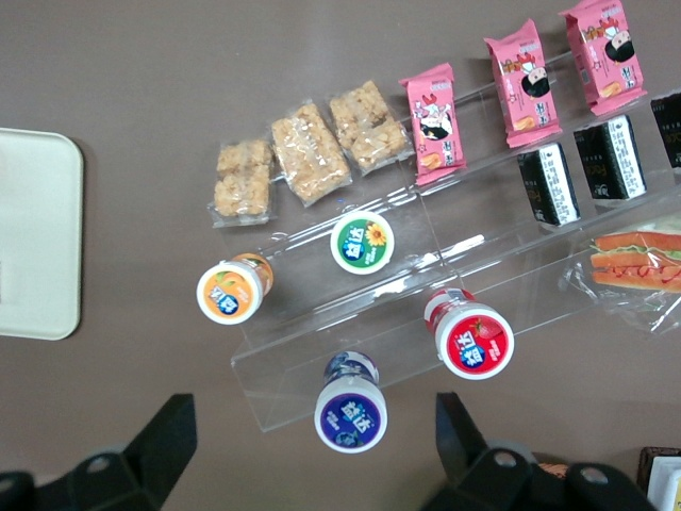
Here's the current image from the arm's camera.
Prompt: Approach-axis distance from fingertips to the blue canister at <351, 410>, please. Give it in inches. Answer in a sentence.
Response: Ignoring sideways offset, the blue canister at <351, 410> is ahead of the fingertips along the gripper's pointing direction by 5.5 inches.

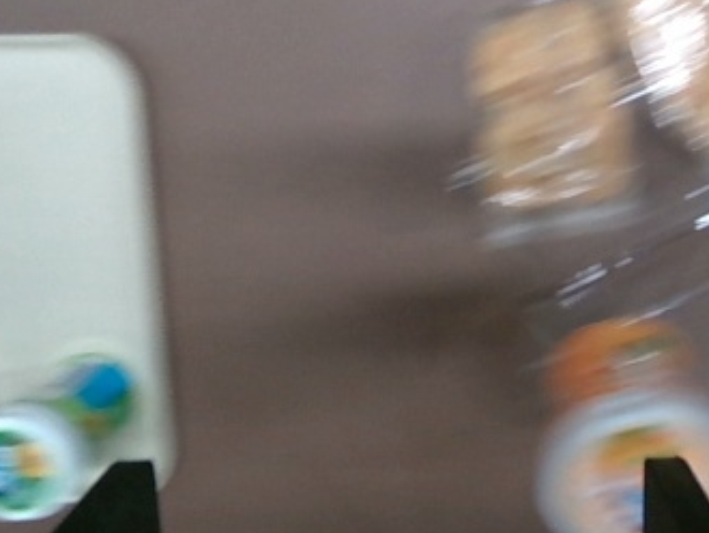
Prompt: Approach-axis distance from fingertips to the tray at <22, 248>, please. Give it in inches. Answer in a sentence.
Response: Ignoring sideways offset, the tray is ahead of the fingertips along the gripper's pointing direction by 11.9 inches.

